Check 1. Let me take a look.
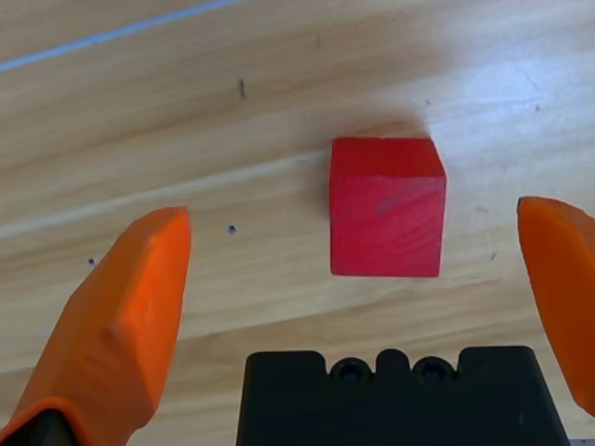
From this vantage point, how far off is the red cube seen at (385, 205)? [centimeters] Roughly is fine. 19
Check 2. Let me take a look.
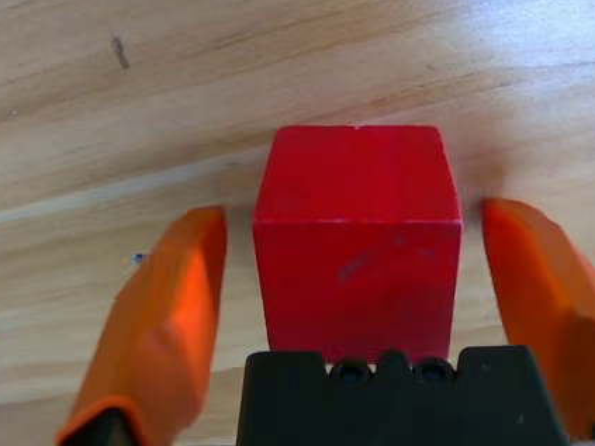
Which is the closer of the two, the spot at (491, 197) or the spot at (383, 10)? spot at (383, 10)
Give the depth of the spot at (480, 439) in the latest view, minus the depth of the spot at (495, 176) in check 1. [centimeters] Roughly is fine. -16
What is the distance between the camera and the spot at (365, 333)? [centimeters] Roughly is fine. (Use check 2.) 12
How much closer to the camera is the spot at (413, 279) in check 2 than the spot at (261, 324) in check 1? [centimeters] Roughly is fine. 16
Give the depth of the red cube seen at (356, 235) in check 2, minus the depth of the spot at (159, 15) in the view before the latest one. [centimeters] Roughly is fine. -10
